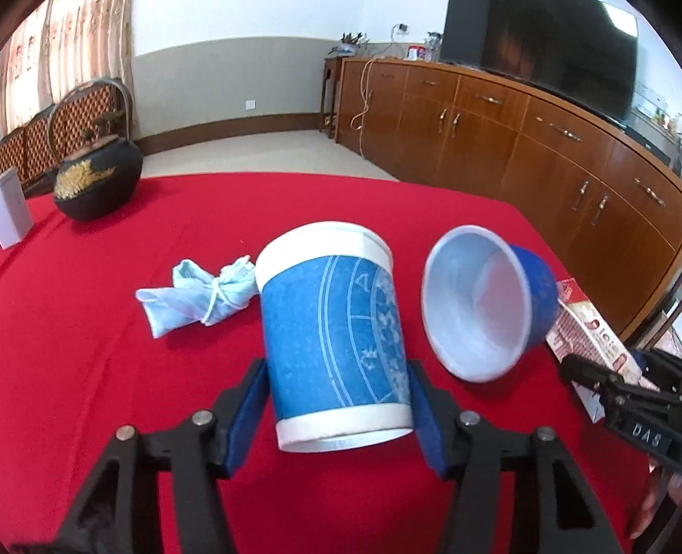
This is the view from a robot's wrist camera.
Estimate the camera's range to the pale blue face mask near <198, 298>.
Around 149 millimeters.
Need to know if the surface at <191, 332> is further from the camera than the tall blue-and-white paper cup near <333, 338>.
Yes.
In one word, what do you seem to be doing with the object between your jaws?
Grasping
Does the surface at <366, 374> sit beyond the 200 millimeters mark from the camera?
No.
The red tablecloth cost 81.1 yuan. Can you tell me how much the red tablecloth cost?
The red tablecloth cost 81.1 yuan.
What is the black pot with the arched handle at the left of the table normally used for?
It is normally used for heating water or brewing and pouring tea.
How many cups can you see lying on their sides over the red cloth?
There are two cups.
